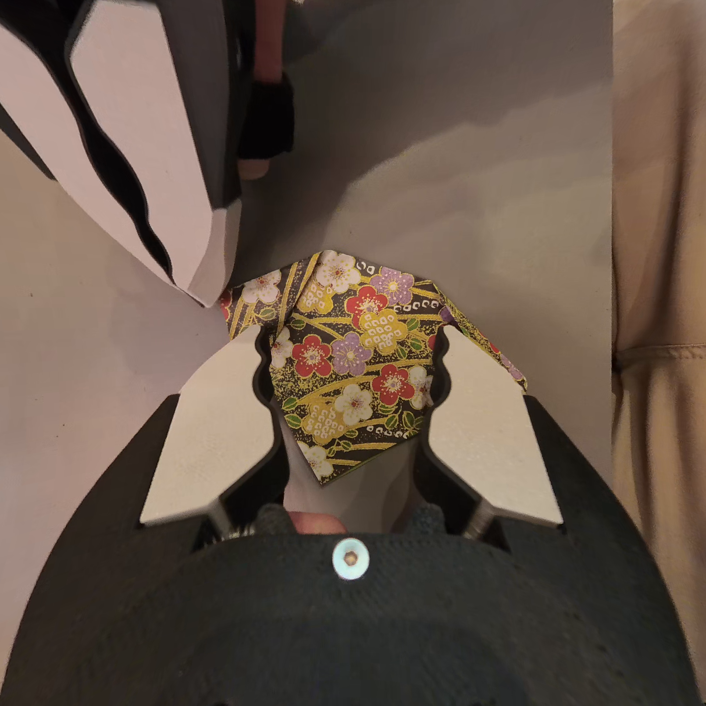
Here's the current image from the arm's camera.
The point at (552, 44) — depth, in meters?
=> 0.138 meters
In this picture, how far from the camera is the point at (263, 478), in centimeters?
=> 6.8 centimeters
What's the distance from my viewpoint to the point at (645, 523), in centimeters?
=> 17.5 centimeters
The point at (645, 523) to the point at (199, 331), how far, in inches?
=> 10.8 inches
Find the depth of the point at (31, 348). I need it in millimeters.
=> 144 millimeters
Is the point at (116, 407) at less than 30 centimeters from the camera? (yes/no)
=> Yes
